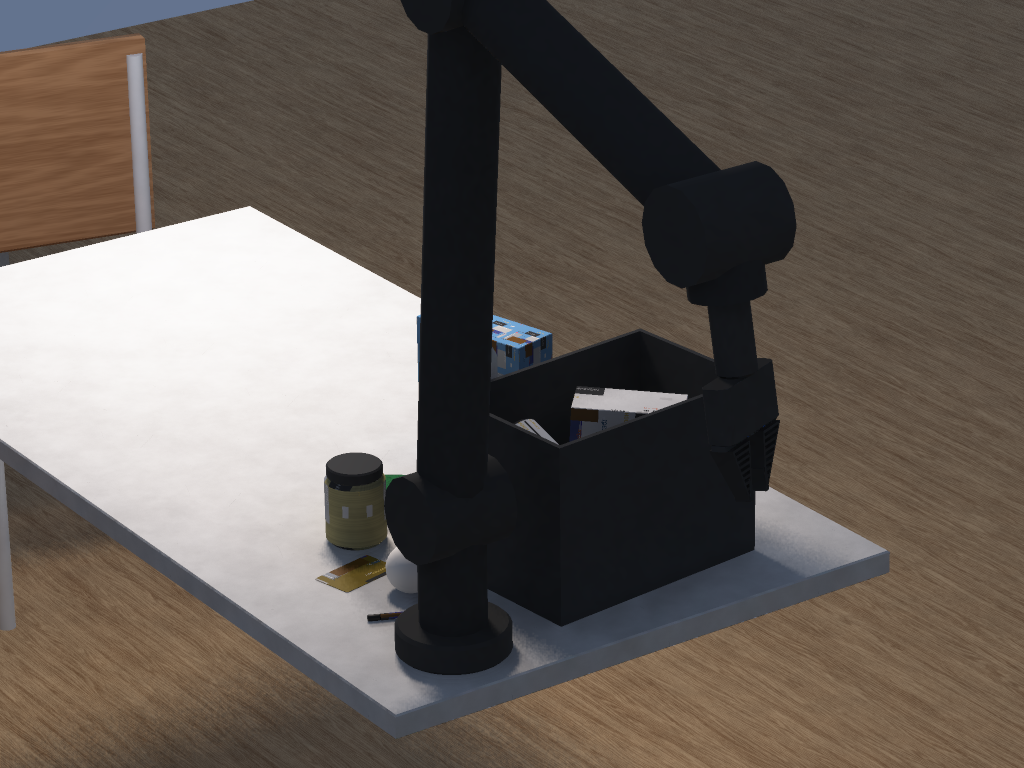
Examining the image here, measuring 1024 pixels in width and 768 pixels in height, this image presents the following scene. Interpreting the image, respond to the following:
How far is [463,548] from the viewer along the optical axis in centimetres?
411.8

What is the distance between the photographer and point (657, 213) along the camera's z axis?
3.582 meters

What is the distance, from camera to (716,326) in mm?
3611

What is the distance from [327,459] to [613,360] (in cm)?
43.1

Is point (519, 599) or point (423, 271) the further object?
point (519, 599)

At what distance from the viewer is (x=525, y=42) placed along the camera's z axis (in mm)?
3743

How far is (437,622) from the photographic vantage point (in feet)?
13.636

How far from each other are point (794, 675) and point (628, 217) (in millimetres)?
2087

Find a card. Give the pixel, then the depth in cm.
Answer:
(355, 574), 438.4 cm

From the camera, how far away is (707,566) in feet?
14.390

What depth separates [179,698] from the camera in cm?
596.2

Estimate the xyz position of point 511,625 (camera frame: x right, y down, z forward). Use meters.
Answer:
(-0.001, 0.268, 4.189)

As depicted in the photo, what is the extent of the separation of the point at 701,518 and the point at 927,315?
310.7 cm

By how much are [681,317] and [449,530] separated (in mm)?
3354

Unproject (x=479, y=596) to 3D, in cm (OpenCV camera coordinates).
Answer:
(-3.6, 23.4, 415.6)

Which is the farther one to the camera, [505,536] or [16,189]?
[16,189]

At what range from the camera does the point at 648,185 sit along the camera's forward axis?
11.859 feet

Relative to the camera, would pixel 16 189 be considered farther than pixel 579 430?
Yes
